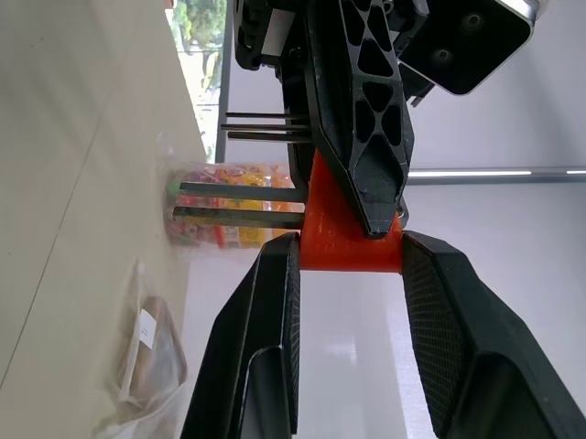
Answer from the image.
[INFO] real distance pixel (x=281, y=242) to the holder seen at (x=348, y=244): 2 centimetres
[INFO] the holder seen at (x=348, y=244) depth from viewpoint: 10 centimetres
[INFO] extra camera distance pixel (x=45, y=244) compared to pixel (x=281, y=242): 19 centimetres
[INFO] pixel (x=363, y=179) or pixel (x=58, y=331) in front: pixel (x=363, y=179)
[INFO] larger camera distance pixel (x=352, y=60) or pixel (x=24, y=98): pixel (x=24, y=98)
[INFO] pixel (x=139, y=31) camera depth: 53 centimetres
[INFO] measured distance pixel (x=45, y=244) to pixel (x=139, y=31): 39 centimetres
